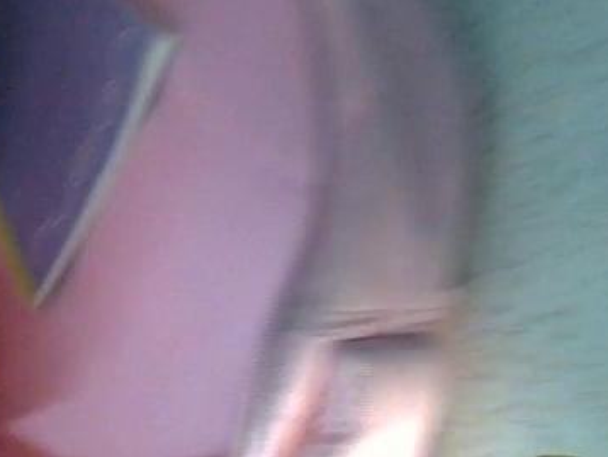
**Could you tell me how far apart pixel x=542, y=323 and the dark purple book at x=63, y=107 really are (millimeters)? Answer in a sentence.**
Between pixel x=542, y=323 and the dark purple book at x=63, y=107, the distance is 166 mm.

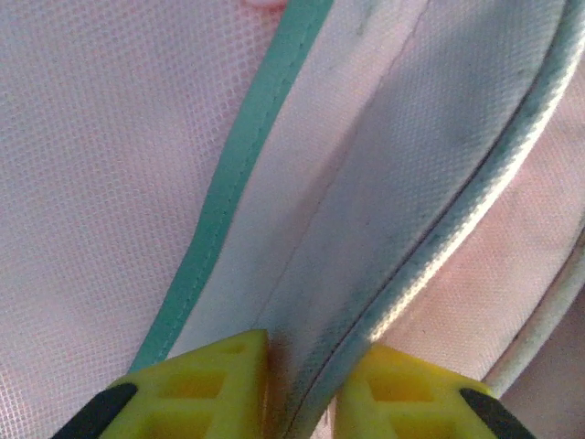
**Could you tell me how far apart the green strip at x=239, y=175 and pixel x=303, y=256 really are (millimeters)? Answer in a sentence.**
Between the green strip at x=239, y=175 and pixel x=303, y=256, the distance is 27 mm.

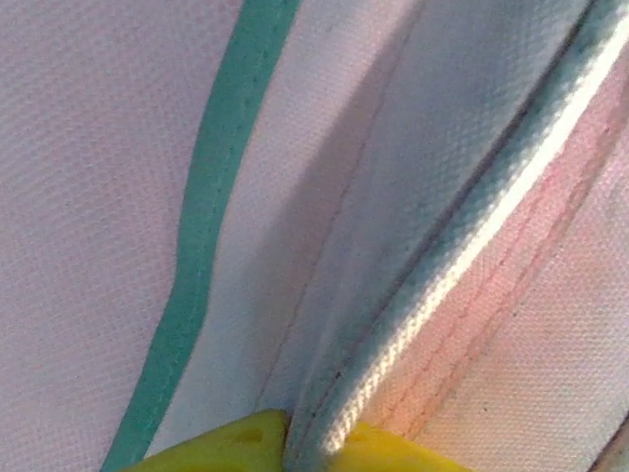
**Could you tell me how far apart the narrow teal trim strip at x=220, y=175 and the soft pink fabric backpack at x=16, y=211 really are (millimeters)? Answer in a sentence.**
Between the narrow teal trim strip at x=220, y=175 and the soft pink fabric backpack at x=16, y=211, the distance is 48 mm.

